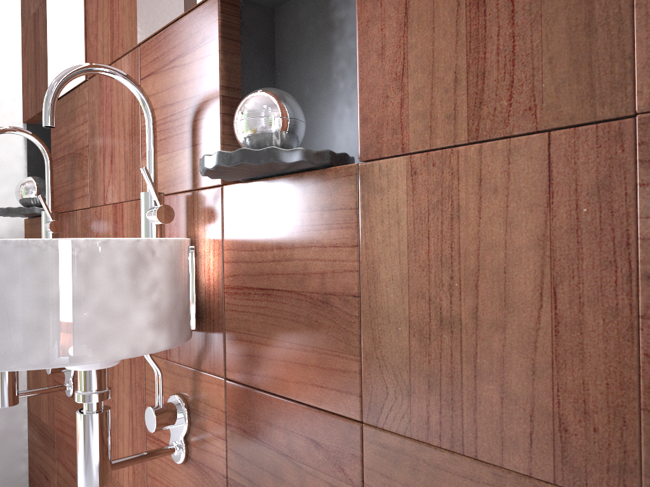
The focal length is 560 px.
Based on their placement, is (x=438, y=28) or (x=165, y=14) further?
(x=165, y=14)

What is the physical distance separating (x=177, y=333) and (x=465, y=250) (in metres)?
0.49

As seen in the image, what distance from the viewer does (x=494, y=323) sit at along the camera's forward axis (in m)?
0.55

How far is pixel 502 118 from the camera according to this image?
0.54 m

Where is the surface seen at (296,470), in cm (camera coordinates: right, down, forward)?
(-4, 32, 78)

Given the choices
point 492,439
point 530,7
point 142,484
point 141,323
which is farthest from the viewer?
point 142,484

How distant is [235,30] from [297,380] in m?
0.58

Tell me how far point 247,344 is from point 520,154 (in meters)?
0.52

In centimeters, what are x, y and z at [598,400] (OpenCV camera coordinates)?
(23, 13, 47)

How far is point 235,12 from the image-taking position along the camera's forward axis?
0.94 metres

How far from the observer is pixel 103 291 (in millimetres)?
751

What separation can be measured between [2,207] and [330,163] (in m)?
1.52

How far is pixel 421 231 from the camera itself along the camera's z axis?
61cm

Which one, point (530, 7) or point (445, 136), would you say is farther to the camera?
point (445, 136)

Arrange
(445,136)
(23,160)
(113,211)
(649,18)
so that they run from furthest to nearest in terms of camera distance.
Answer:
(23,160) → (113,211) → (445,136) → (649,18)

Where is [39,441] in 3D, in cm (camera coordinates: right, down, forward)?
(-89, 62, 176)

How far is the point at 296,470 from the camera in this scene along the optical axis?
2.57 feet

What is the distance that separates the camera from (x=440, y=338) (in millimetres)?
595

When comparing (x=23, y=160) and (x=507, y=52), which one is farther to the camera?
(x=23, y=160)

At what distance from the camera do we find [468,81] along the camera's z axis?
0.56m

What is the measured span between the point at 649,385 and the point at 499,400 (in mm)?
140

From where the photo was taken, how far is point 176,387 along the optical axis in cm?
105

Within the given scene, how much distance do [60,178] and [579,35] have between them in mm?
1450
